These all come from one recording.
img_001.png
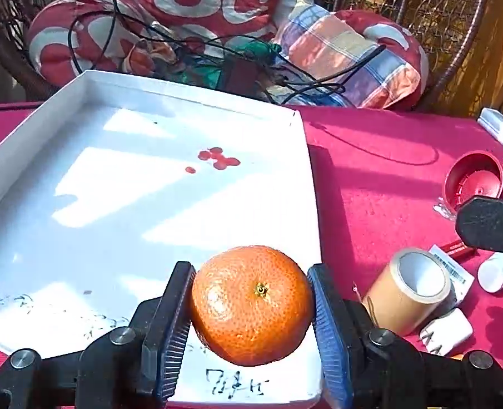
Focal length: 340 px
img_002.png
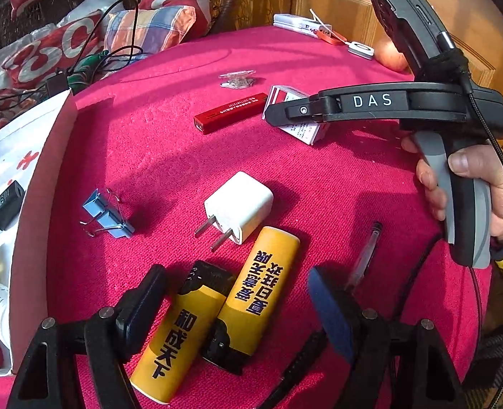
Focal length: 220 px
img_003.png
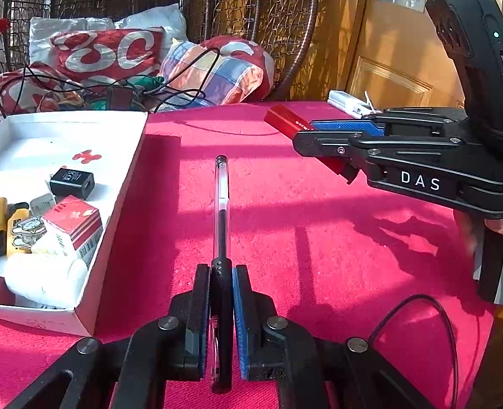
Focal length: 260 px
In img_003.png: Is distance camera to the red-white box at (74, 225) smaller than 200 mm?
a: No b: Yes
b

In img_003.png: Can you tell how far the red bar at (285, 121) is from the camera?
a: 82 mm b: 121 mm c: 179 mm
c

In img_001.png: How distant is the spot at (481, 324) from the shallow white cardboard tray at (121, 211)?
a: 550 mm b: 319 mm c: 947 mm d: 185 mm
b

